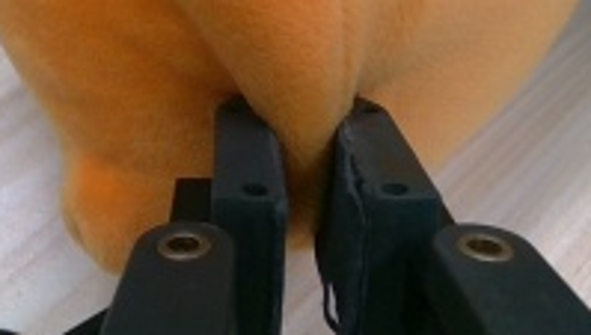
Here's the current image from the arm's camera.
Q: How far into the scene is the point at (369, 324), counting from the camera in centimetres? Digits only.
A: 8.0
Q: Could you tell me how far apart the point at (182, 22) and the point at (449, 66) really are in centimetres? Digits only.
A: 4.4
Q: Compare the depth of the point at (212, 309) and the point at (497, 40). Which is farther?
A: point at (497, 40)
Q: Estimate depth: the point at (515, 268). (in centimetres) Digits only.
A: 6.8
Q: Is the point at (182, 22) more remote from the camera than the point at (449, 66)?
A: No
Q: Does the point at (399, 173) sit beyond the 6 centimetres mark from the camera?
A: Yes
